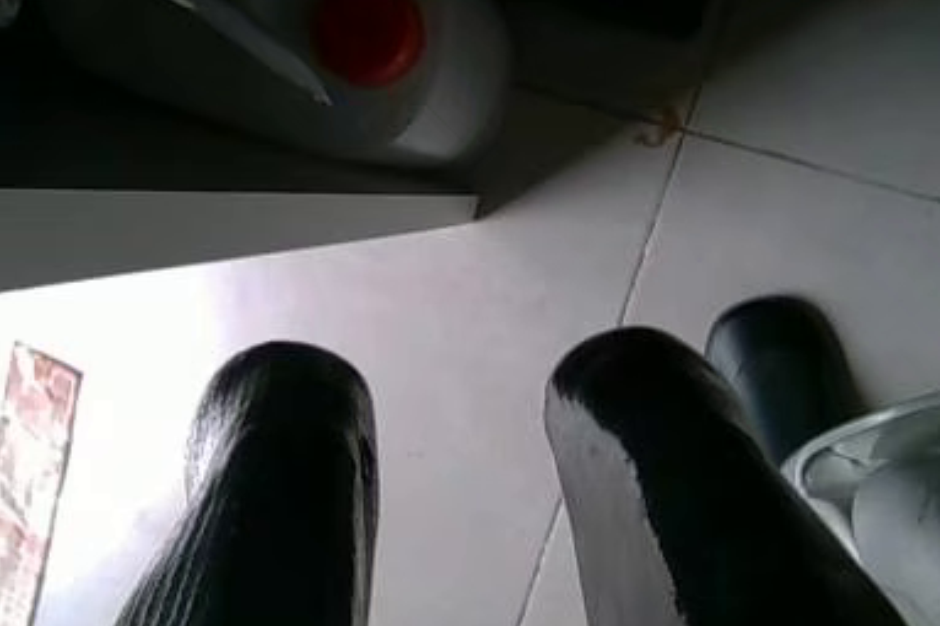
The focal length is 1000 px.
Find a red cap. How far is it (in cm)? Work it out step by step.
Pixel: (369, 28)
Edge pixels: (312, 31), (423, 31)
Size in pixels = 423 - 312 = 111 px
Actual size ≈ 4.3 cm
Distance = focal length × actual size / size in pixels = 1000 × 4.3 / 111 = 38.7 cm
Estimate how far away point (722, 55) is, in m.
0.584
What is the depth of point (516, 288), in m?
0.633
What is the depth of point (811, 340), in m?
0.584
